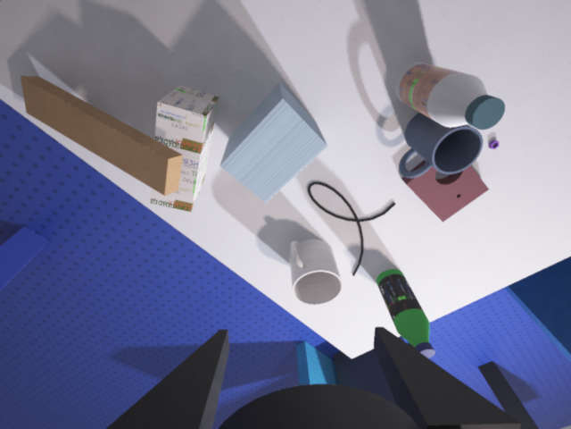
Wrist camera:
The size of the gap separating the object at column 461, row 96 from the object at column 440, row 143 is 0.016 m.
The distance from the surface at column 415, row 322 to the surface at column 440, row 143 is 0.312 m.
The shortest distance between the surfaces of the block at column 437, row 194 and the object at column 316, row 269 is 0.182 m.
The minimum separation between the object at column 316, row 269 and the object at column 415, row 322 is 0.118 m.
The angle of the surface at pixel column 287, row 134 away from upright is 90 degrees.
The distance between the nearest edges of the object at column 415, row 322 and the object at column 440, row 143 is 0.254 m.
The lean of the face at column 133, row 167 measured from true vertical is 60 degrees.
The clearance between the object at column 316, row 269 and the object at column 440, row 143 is 0.193 m.
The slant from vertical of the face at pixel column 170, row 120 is 90 degrees.
